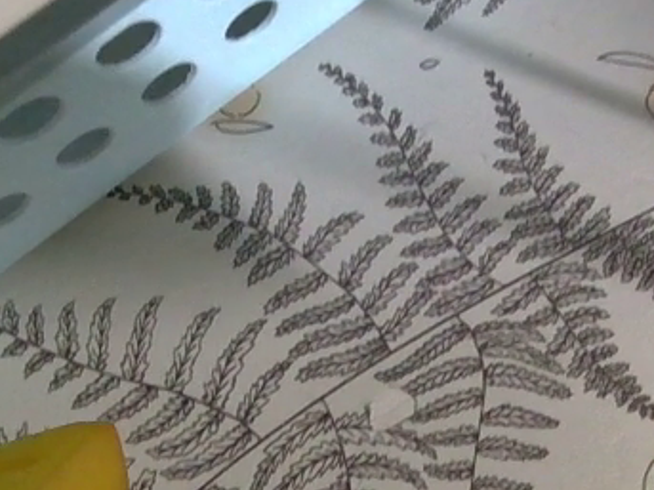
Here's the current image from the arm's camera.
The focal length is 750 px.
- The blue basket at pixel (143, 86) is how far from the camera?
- 10.1 cm from the camera.
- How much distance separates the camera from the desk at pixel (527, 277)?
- The depth is 11.7 cm.
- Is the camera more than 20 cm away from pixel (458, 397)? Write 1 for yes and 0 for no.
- 0
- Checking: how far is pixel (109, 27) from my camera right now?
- 8.1 cm.
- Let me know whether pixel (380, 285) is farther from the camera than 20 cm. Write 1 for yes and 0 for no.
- 0
